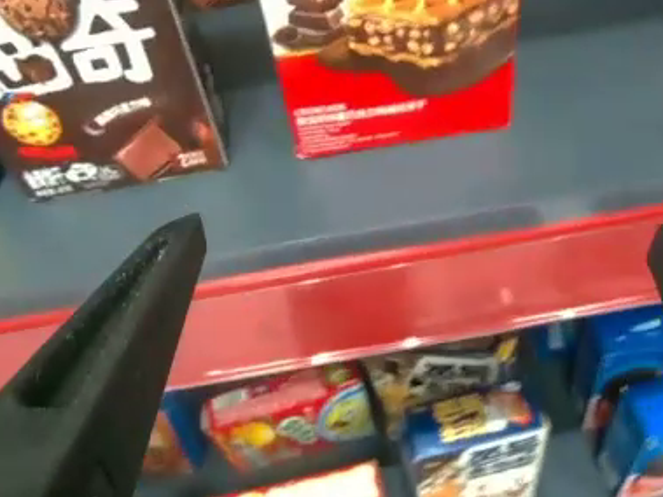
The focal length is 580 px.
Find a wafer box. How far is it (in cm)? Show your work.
Position in the image: (390, 23)
Opposite edges: (273, 54), (513, 54)
Apparent size = 513 − 273 = 240 px
Real size ≈ 9.7 cm
Distance from the camera = focal length × real size ÷ apparent size = 580 × 9.7 ÷ 240 = 23.4 cm
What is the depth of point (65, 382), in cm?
8.3
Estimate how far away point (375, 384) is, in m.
0.499
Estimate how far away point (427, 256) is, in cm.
22.0
